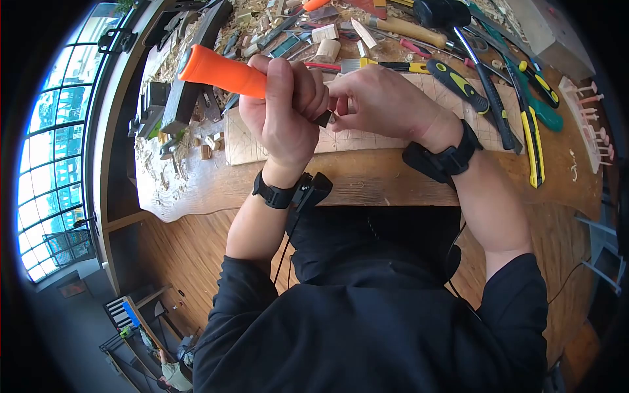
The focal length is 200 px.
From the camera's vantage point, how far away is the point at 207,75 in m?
0.099

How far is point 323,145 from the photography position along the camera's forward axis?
0.294 m

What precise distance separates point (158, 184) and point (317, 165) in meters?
0.569

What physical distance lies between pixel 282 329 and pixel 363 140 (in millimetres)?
283

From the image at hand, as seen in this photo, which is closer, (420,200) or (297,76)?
(297,76)

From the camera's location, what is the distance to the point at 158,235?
6.959ft

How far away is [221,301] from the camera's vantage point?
25.4 cm

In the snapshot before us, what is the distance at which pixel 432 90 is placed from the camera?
22.3 centimetres

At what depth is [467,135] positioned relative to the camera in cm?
16.4

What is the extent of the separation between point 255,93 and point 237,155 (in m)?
0.244

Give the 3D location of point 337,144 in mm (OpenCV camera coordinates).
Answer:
(16, -97, 285)

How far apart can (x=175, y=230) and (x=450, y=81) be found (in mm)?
2564

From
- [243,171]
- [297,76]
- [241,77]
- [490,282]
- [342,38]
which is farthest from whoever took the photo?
[243,171]

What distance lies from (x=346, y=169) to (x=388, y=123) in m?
0.124

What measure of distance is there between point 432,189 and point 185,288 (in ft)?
10.400

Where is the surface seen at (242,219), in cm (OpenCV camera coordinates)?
(-12.7, 1.4, 28.3)

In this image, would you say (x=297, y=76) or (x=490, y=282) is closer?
(x=297, y=76)

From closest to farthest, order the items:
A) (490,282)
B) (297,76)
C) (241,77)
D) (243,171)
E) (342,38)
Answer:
(241,77), (297,76), (490,282), (342,38), (243,171)

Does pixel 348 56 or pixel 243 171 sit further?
pixel 243 171

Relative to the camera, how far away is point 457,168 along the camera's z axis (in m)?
0.183

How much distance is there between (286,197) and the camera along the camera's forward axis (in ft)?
0.847

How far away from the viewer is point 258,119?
0.505 ft

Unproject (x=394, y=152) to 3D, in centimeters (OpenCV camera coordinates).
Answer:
(10.0, -8.4, 27.5)
